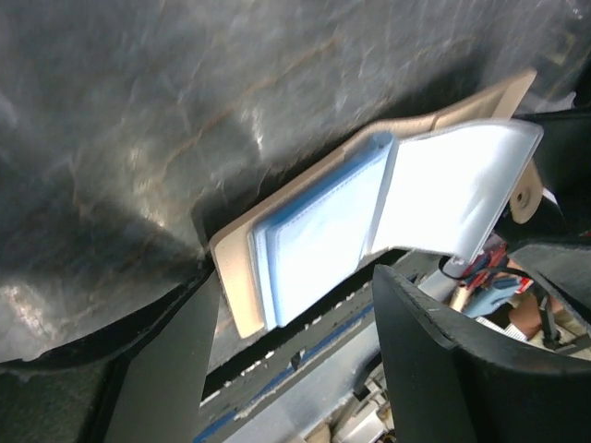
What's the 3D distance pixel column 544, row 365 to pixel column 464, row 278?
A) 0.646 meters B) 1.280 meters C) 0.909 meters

A

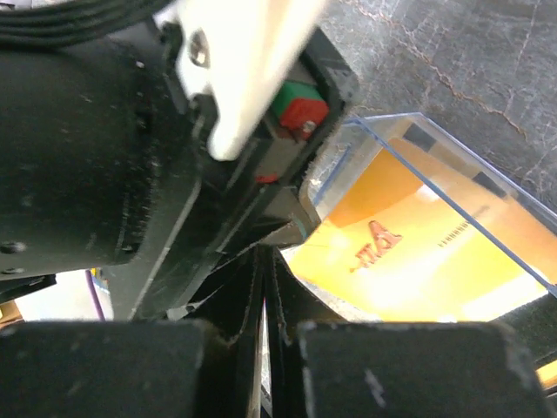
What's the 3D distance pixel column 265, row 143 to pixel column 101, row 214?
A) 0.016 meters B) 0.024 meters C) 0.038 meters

C

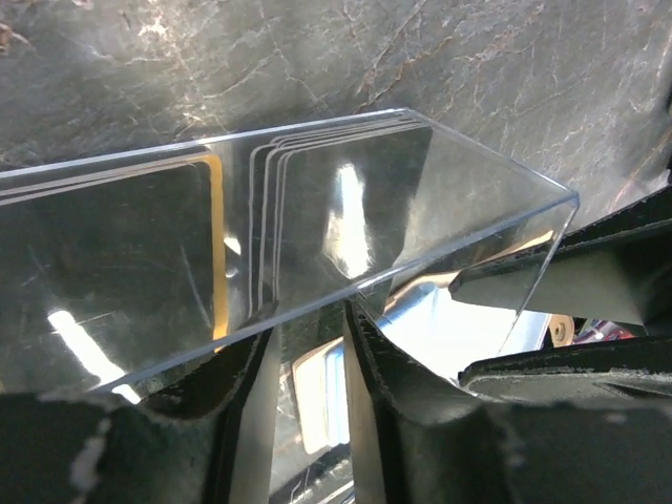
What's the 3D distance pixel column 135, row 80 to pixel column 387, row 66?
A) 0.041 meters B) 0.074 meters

B

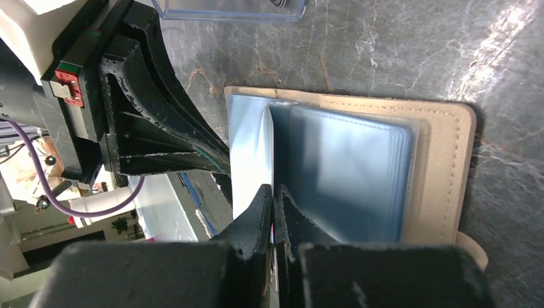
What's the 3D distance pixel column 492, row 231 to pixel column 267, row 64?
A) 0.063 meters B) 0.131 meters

B

